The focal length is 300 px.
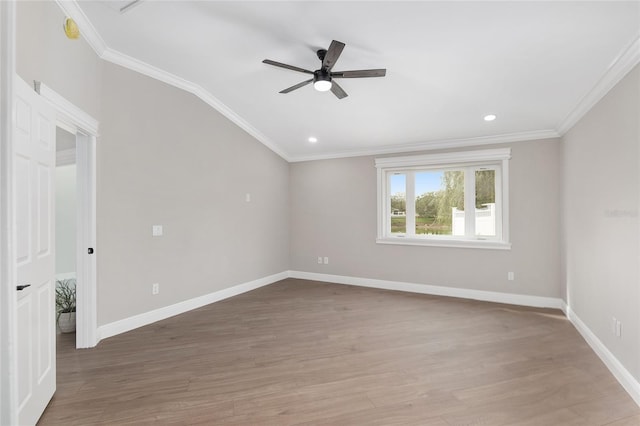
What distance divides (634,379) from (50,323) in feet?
13.7

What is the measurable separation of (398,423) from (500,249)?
3339 millimetres

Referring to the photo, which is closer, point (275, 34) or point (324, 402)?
point (324, 402)

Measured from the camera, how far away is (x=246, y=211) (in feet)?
16.2

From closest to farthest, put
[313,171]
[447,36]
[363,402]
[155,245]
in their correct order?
[363,402] → [447,36] → [155,245] → [313,171]

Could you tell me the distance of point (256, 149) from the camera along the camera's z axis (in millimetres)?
5164

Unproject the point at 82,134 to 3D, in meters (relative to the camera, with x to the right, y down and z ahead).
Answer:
(-2.32, -0.77, 2.89)

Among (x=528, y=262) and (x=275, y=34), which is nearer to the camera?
(x=275, y=34)

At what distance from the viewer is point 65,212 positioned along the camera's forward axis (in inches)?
207

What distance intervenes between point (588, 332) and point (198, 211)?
15.4 feet

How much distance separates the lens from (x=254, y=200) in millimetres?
5113

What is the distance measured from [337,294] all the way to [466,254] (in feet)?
6.84

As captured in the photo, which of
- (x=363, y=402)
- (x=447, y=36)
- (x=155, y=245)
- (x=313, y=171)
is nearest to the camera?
(x=363, y=402)

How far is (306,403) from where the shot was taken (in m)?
2.05

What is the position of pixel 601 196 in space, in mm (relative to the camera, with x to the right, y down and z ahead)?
(2539, -149, 2670)

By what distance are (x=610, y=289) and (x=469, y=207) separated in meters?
2.24

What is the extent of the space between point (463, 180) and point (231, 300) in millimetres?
4038

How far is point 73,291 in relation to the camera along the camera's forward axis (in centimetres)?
356

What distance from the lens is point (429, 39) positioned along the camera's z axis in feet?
8.36

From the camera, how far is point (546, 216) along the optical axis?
13.3 feet

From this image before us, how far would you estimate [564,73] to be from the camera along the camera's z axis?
108 inches

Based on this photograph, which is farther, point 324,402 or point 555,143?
point 555,143

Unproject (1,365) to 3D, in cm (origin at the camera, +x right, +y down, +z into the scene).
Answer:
(-158, 76, 147)
